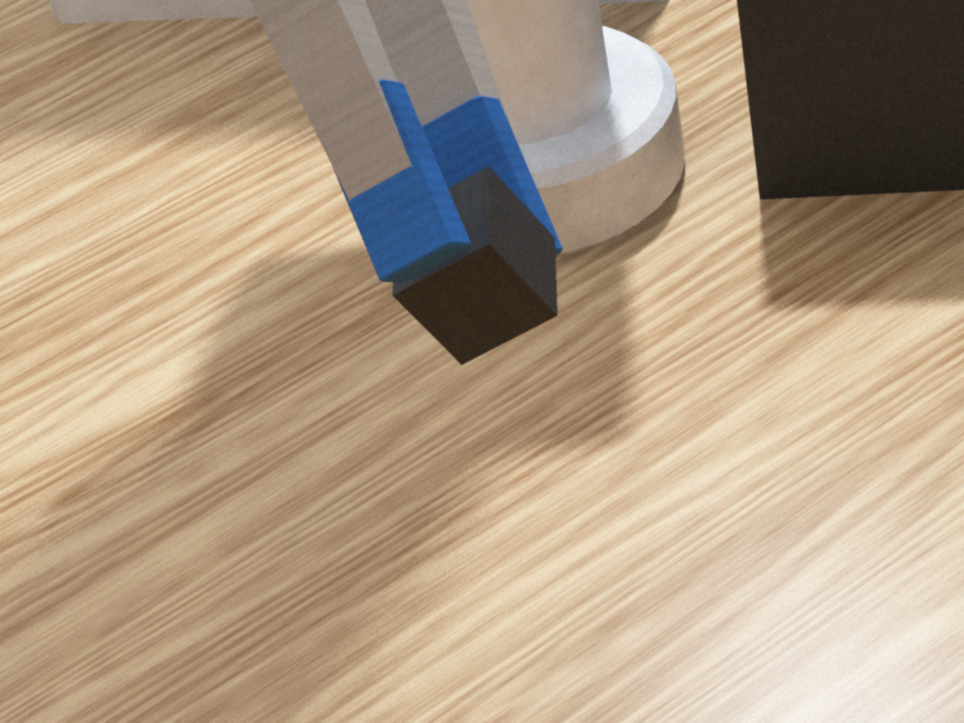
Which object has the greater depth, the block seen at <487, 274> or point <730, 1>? That would be point <730, 1>.
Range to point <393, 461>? 89.1 cm, roughly.
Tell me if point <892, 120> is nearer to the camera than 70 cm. no
